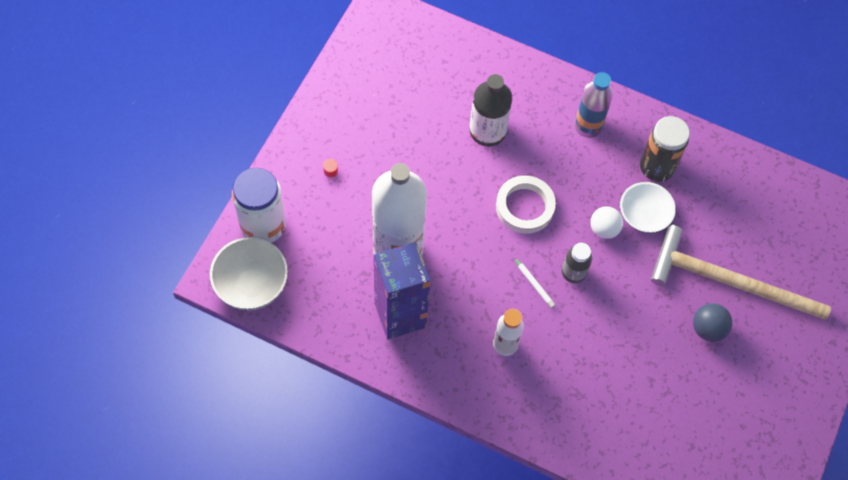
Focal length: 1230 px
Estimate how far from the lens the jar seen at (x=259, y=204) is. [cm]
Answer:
206 centimetres
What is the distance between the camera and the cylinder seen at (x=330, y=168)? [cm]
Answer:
223 centimetres
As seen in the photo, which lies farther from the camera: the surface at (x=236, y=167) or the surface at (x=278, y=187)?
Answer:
the surface at (x=236, y=167)
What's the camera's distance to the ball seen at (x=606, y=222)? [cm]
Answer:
217 centimetres
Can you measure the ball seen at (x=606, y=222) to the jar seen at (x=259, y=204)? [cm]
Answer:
61 centimetres
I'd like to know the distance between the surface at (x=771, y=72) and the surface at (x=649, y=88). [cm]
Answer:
36 centimetres
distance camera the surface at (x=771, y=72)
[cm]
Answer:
347 centimetres
